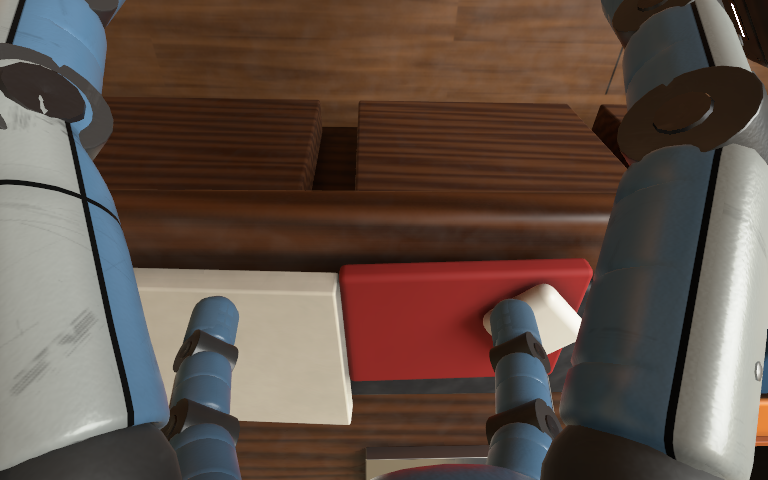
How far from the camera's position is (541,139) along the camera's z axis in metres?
0.827

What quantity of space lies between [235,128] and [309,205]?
439 millimetres

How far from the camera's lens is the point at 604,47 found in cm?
111.3

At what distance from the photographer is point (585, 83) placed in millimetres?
1171

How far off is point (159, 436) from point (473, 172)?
711 millimetres

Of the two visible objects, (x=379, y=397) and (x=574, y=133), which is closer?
(x=379, y=397)

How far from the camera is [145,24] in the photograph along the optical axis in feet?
3.431

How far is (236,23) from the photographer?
1.050 metres

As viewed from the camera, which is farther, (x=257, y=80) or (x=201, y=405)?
(x=257, y=80)

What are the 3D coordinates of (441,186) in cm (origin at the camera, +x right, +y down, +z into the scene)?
(9.2, -8.6, 68.6)

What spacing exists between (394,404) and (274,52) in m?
0.894

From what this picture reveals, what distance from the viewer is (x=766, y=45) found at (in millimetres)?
323

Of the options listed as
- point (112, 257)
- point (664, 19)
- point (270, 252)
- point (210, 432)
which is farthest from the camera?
point (270, 252)

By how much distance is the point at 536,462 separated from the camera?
11.0 centimetres

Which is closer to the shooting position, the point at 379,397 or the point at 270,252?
the point at 270,252

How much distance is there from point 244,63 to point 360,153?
1.840 feet

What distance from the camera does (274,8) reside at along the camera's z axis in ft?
3.386

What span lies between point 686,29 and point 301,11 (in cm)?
112.7

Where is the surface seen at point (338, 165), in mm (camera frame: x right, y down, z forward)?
(-94, -154, 887)

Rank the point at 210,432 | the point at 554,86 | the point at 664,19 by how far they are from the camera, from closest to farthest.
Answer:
the point at 664,19
the point at 210,432
the point at 554,86

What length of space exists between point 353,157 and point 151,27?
0.625 m

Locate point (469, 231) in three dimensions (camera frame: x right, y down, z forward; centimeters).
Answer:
(9.7, -1.0, 48.6)

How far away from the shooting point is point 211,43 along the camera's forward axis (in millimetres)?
1078
